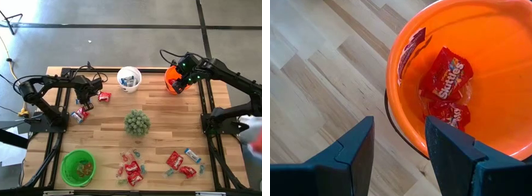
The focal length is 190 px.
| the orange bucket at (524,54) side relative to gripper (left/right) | Right |
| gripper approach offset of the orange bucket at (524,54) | 4.3 inches |
